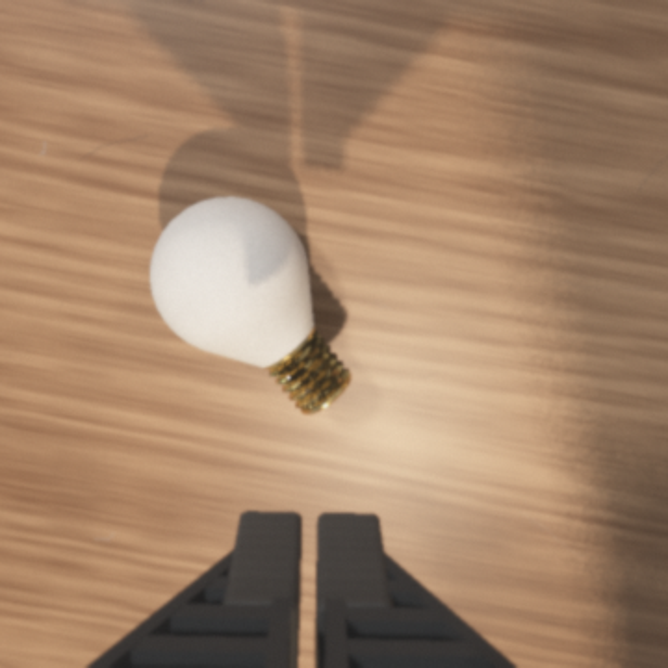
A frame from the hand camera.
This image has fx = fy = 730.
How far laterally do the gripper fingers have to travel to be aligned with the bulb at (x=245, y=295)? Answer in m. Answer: Left 0.014 m
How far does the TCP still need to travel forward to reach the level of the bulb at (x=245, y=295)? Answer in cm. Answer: About 5.7 cm
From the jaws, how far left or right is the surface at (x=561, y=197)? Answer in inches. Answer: Right 2.5 in
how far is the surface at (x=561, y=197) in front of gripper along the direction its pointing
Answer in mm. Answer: About 89 mm
